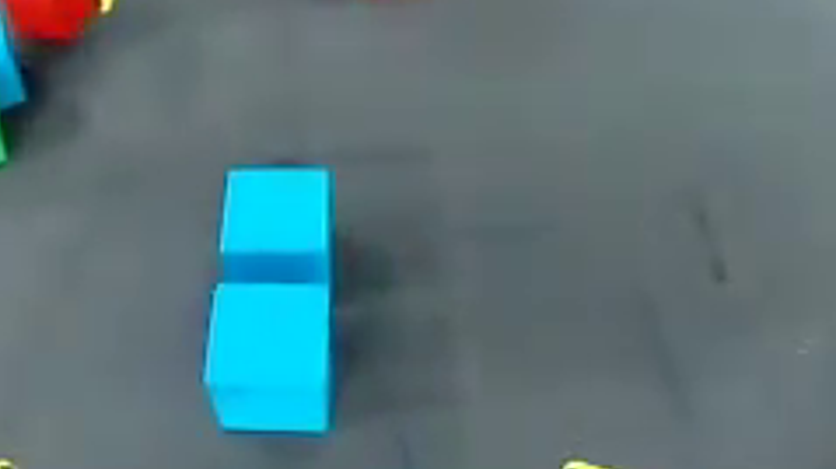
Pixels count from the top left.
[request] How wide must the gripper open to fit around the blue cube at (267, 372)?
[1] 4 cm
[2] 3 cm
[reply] 2
